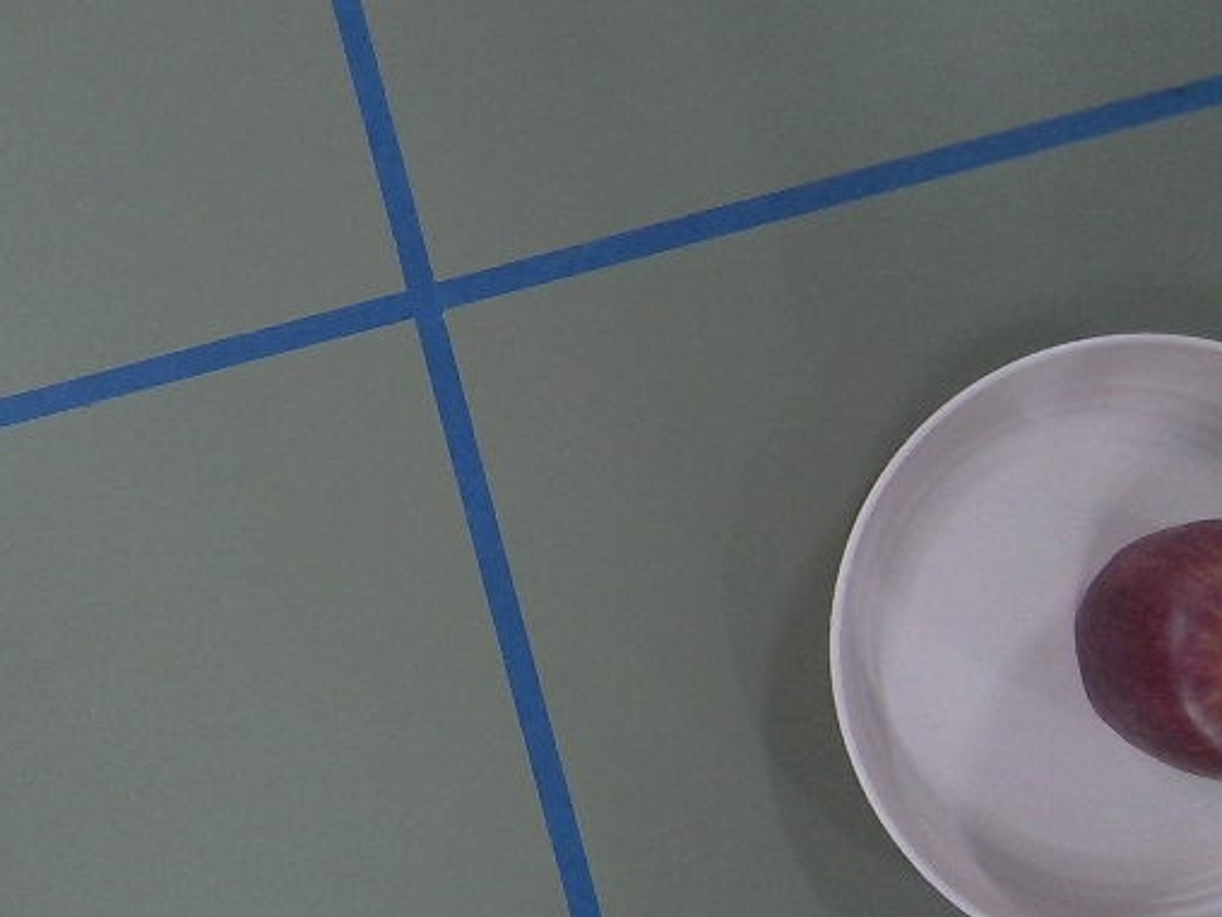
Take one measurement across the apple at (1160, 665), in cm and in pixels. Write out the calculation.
Real span ~ 6.7 cm
Edge pixels: (1160, 530), (1160, 759)
Span in the image = 759 - 530 = 229 px
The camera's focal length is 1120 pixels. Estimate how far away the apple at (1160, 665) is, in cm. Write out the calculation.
Distance = focal length * real span / span in the image = 1120 * 6.7 / 229 = 32.8 cm
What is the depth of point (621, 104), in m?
0.389
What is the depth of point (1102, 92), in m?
0.383
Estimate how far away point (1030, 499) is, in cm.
37.0
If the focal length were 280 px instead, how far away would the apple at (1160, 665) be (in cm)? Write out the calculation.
Distance = focal length * real span / span in the image = 280 * 6.7 / 229 = 8.2 cm
